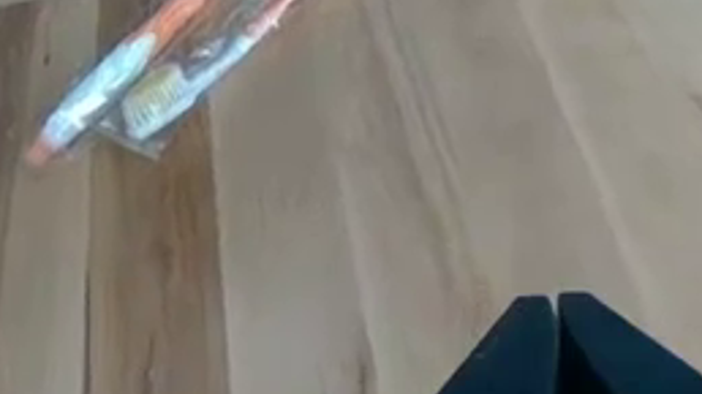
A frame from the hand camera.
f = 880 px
Estimate depth: point [153, 297].
[a] 14.6 centimeters [b] 30.1 centimeters [c] 7.0 centimeters
Answer: b
How much is the distance from point [153, 297] to point [676, 218]?
[a] 7.0 centimeters [b] 4.4 centimeters [c] 18.1 centimeters [d] 11.2 centimeters
Answer: c
Is point [676, 218] less than 12 centimeters from the camera?
[a] No [b] Yes
Answer: a
What's the distance to point [219, 256] from the camera position?
[a] 57.1 centimeters [b] 16.7 centimeters [c] 30.9 centimeters
Answer: c
Let me know the depth of point [229, 245].
[a] 75.9 centimeters [b] 48.6 centimeters [c] 31.1 centimeters
Answer: c
I'd like the distance from the camera to point [477, 248].
[a] 98.9 centimeters [b] 54.6 centimeters [c] 30.1 centimeters [d] 179.0 centimeters
Answer: c
